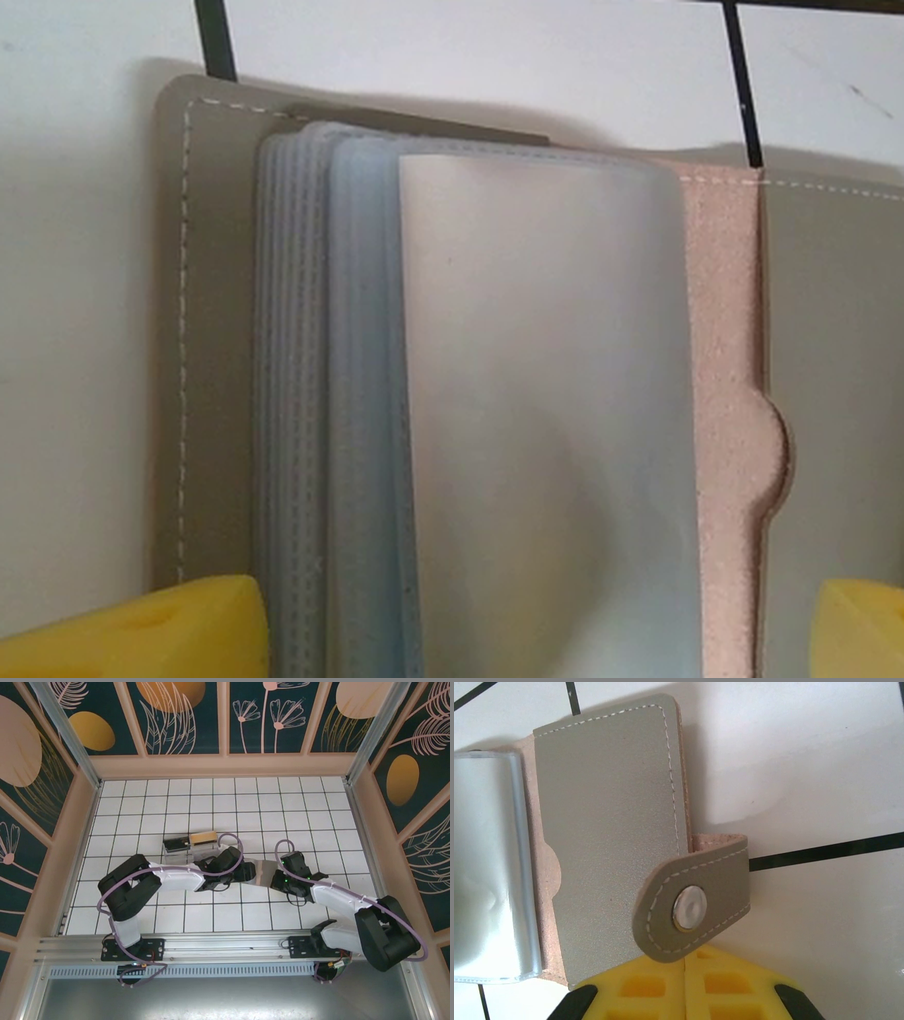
Is 54 millimeters more than the distance from the fingertips to the card holder at <862, 439>?
A) Yes
B) No
B)
